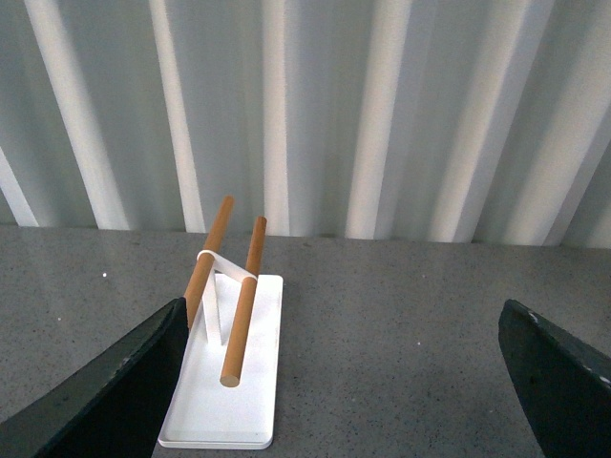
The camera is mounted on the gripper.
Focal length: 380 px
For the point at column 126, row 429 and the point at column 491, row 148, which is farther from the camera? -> point at column 491, row 148
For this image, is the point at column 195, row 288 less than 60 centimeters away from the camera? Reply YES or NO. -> YES
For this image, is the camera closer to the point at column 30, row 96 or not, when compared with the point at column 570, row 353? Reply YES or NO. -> NO
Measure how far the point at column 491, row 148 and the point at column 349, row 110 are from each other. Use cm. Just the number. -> 22.9
